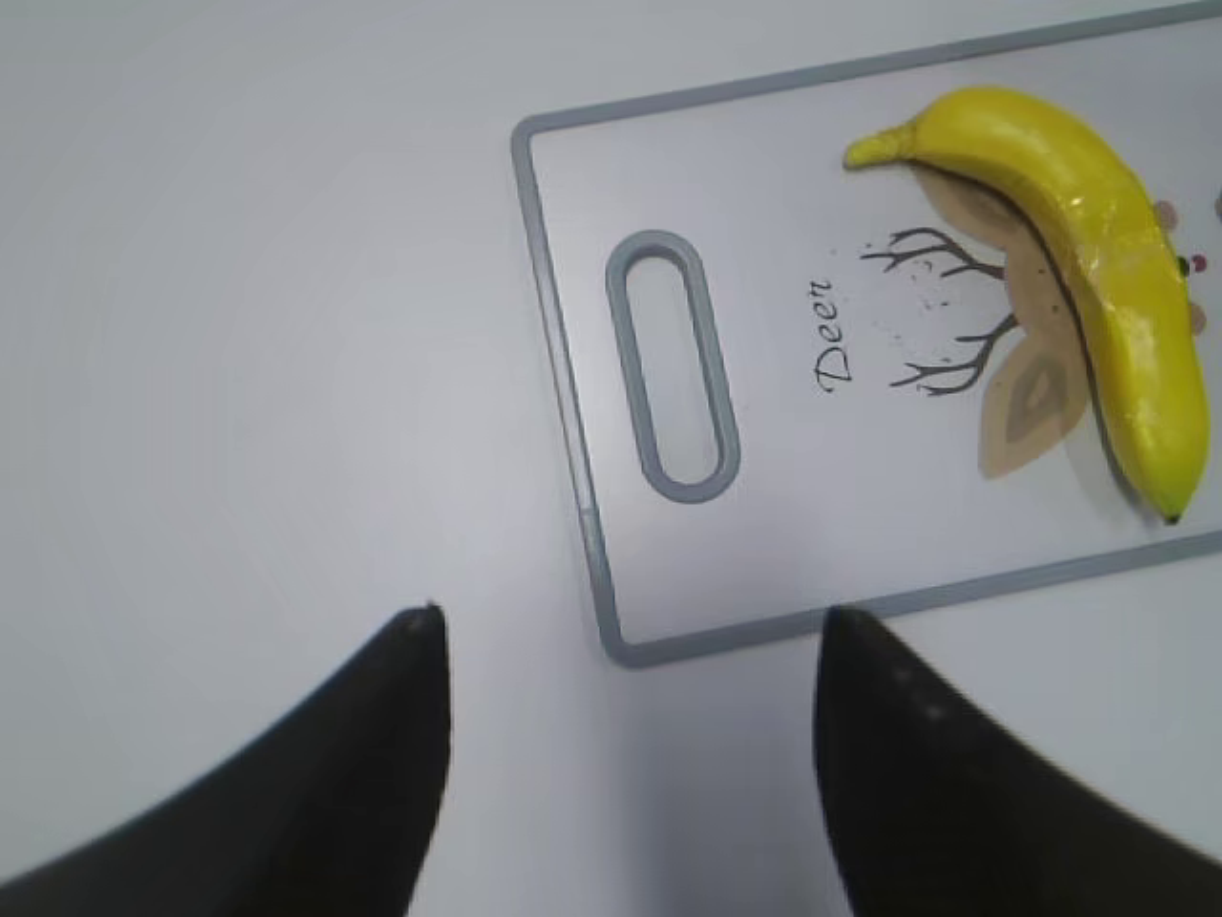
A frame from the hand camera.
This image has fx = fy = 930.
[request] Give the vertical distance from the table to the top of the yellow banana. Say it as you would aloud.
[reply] Four centimetres.
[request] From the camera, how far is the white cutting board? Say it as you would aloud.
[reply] Thirty-seven centimetres.
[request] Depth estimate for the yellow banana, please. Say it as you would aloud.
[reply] Thirty-five centimetres.
